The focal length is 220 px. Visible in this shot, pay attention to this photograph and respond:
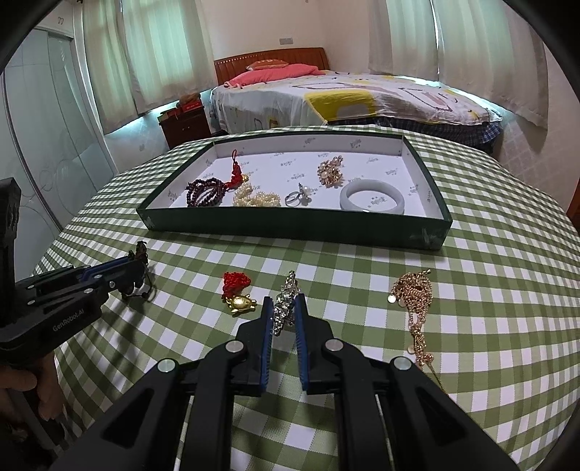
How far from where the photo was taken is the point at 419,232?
15.1 cm

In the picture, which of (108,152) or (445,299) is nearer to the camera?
(445,299)

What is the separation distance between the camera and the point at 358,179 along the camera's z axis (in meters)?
0.23

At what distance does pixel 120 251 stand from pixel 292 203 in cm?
22.6

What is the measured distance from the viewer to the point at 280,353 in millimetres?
128

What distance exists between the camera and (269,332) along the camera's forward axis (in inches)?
3.31

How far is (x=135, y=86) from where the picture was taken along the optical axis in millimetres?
1364

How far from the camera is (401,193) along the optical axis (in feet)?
0.72

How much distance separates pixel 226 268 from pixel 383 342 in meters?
0.14

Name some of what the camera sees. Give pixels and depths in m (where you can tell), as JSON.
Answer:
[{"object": "gold turtle charm", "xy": [241, 303], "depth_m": 0.152}, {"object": "bed", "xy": [344, 98], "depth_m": 0.472}, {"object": "gold chain", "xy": [415, 301]}, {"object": "white bangle", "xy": [372, 198]}]

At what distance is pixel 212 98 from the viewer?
1.76 metres

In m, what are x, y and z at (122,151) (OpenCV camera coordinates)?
(-1.800, -1.096, 1.830)

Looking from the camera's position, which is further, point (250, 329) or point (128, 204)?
point (128, 204)

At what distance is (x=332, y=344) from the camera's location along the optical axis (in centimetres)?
7.2

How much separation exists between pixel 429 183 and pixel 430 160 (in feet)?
0.46

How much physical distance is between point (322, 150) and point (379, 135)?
94 millimetres

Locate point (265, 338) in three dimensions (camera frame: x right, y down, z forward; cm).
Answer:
(-0.6, 3.4, 8.0)

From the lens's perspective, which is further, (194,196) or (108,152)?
(108,152)
